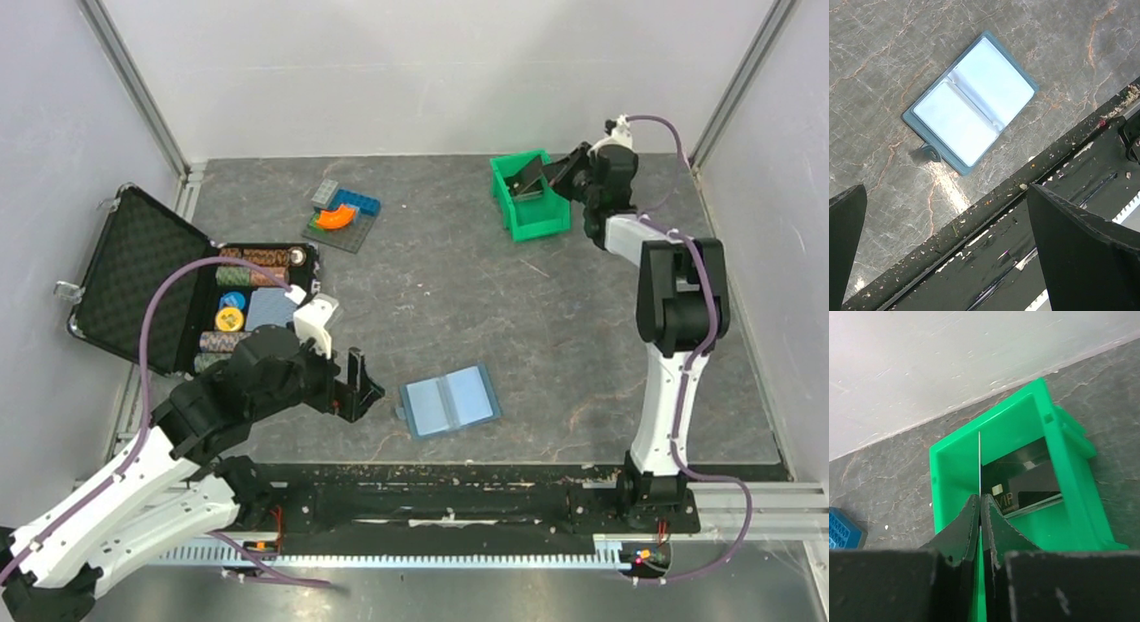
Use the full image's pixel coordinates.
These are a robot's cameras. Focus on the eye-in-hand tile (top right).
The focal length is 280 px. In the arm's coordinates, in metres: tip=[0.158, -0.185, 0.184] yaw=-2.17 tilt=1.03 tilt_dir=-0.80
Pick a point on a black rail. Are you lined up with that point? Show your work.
Black rail: at (1059, 162)
Going straight down, the gripper lands at: (899, 190)
Offset right in the picture ≈ 0.230 m
Offset up in the picture ≈ 0.039 m
Picture right, in the arm's axes = (cos(yaw), sin(yaw)) = (cos(-2.17), sin(-2.17)) = (-0.564, -0.826)
Picture up, in the arm's axes = (-sin(yaw), cos(yaw)) = (0.826, -0.564)
Move = offset right × picture right + offset up × picture up = 0.230 × (-0.564, -0.826) + 0.039 × (0.826, -0.564) = (-0.098, -0.212) m
Goal = tip + move = (0.158, -0.185) + (-0.098, -0.212) = (0.060, -0.397) m
Length of the move = √((-0.098)² + (-0.212)²) = 0.234 m
Lined up (within 0.02 m)? 0.234 ≥ 0.02, so no
